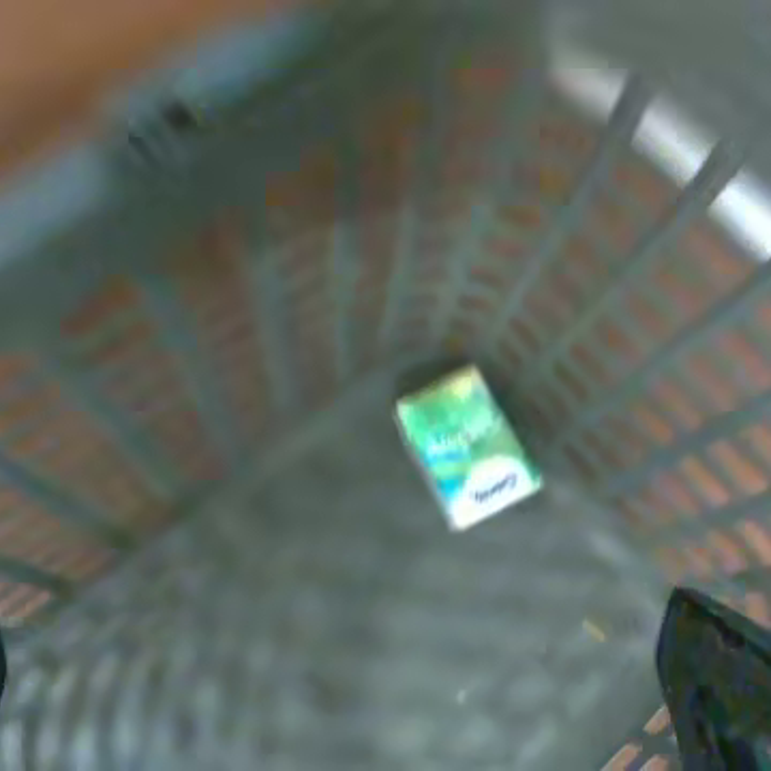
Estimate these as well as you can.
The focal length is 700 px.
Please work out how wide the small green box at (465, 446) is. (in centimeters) About 5.3 centimeters
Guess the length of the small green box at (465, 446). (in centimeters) About 7.7 centimeters
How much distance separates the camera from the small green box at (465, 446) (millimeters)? About 366 millimeters
